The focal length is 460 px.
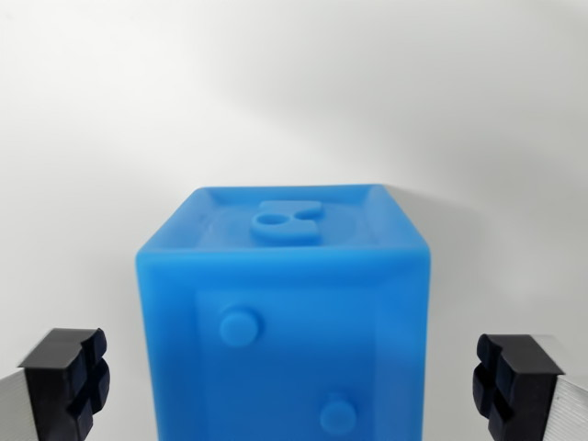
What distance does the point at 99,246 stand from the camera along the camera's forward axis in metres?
0.14

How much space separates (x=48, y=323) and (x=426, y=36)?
0.14 metres

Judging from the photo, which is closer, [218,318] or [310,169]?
[218,318]

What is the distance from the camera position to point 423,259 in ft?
0.28

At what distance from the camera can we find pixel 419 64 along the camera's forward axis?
0.12 metres

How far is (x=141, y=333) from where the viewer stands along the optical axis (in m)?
0.14

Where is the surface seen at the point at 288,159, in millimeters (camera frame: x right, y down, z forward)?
(-4, -18, 130)

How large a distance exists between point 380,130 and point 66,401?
3.82 inches

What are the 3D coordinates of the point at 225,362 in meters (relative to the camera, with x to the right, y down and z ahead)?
(-0.015, 0.027, 0.091)

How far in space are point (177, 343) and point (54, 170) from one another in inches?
2.83

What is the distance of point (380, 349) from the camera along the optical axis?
0.294 feet

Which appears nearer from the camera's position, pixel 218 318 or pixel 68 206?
pixel 218 318

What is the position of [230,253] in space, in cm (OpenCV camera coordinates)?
(-1.3, 0.6, 8.5)

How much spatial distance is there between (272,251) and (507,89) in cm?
8.3

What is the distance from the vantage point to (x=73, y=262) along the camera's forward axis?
13.9cm

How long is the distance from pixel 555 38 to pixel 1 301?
17.4 centimetres

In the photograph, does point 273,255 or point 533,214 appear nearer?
point 273,255

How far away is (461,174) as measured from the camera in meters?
0.13

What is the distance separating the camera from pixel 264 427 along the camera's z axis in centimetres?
9.5

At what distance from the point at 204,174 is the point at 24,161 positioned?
0.05m

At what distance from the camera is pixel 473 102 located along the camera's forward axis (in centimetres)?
12.6
